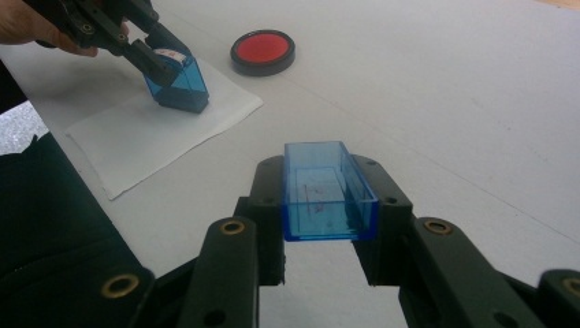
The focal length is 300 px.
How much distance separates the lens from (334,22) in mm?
360

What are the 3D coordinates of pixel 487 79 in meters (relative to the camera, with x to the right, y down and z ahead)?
(0.188, -0.080, 0.278)

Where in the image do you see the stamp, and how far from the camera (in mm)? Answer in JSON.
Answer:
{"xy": [177, 81], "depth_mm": 259}

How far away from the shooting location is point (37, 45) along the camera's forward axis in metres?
0.374

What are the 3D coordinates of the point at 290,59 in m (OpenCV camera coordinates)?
(0.002, -0.110, 0.309)

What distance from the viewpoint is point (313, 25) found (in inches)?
14.21

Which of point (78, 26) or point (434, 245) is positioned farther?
point (78, 26)

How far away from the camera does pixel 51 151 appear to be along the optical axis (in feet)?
0.887

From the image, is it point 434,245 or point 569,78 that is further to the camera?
point 569,78

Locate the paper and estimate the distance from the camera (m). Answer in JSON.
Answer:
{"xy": [151, 133], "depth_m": 0.269}

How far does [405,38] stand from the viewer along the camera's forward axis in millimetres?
329

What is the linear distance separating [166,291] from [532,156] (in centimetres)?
26.7

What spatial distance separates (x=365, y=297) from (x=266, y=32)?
28.7 cm

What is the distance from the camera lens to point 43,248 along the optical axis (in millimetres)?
212

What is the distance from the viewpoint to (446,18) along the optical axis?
1.146 feet

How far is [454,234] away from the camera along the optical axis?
0.228 feet

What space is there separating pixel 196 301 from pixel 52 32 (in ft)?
0.992

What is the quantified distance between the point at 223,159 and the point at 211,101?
75mm

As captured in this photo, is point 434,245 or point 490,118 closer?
point 434,245
